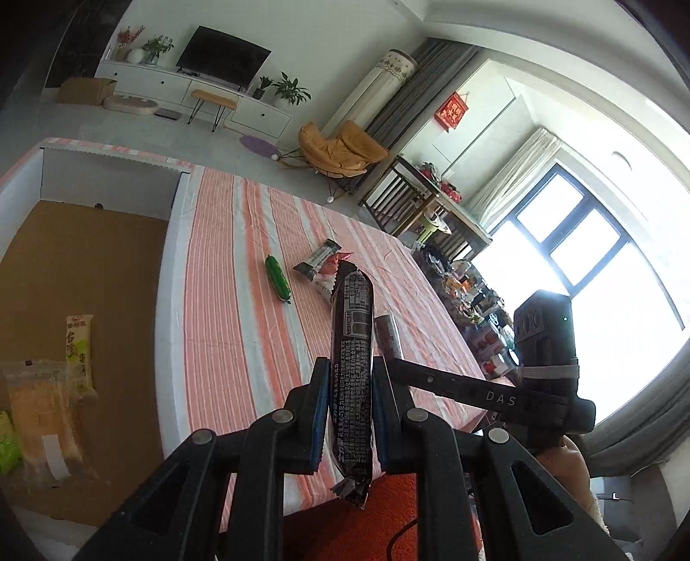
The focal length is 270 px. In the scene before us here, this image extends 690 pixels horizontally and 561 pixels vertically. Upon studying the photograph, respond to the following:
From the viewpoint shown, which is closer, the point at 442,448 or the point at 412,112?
the point at 442,448

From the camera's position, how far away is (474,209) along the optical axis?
10.429 ft

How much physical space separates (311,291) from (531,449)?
0.436 m

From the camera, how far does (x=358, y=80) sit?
226.1 cm

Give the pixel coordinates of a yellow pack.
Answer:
(80,354)

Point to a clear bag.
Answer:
(39, 414)

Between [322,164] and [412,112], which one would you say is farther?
[412,112]

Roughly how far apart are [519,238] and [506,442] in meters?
3.780

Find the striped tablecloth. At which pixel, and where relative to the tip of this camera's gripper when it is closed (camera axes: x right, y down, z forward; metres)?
(233, 328), offset (-0.159, 0.009, 0.212)

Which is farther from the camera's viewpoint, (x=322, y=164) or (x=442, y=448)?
(x=322, y=164)

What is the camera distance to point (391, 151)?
2.443m

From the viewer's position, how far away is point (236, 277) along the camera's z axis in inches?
15.99

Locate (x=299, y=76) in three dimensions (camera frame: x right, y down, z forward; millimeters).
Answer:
(-510, -2316, 2051)

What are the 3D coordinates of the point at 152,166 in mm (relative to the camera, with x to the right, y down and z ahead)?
(-293, -195, 282)

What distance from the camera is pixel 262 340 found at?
36.2 centimetres

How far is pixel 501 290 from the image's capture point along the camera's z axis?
3.094m

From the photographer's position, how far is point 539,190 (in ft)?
8.950

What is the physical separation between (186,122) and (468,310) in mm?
2699

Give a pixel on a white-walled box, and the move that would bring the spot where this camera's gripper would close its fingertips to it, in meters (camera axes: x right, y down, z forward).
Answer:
[126,276], offset (-0.298, -0.062, 0.133)

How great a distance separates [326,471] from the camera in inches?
11.14

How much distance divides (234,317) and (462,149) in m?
3.221
